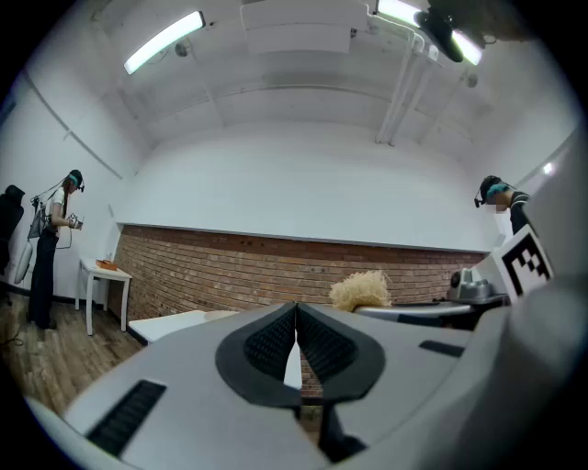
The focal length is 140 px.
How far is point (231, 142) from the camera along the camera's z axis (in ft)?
5.010

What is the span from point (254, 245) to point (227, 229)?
27.8cm

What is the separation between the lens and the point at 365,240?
1.043 metres

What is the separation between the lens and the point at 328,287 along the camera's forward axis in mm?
1061

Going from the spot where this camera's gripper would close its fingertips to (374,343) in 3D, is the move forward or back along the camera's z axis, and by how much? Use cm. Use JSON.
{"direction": "back", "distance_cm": 6.5}

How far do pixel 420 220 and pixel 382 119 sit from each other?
1.515m

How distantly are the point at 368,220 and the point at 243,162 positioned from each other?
4.630 ft

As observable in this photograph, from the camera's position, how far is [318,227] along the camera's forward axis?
109.3 centimetres

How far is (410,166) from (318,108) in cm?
141.6

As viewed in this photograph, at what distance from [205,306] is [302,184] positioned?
1.414m

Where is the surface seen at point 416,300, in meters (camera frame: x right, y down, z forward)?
(1.135, 0.615, 0.966)

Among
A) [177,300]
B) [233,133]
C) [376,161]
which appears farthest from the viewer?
[233,133]

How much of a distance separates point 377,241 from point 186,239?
1.821m

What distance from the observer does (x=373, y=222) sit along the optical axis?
1095 millimetres

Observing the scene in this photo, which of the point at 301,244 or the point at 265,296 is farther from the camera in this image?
the point at 301,244

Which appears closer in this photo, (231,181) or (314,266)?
(314,266)

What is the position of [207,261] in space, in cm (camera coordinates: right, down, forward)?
(-81.6, 25.1, 116.9)

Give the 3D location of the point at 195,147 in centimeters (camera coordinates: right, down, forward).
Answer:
(-144.2, -127.7, 157.3)

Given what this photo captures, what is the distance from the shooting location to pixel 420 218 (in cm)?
109.5

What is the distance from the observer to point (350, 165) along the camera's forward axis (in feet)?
4.321

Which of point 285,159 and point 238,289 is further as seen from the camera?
point 285,159

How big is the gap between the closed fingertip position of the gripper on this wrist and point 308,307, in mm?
8

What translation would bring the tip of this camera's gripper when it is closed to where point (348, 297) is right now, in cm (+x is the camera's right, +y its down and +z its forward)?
(4.2, 0.5, 0.6)

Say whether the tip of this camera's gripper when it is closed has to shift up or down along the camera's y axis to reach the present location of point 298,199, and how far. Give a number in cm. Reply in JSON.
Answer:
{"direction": "up", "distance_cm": 35.8}

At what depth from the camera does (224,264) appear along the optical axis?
1.153m

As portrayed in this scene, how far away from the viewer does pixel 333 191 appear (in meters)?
1.206

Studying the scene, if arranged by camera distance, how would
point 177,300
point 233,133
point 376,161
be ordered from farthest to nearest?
point 233,133 → point 376,161 → point 177,300
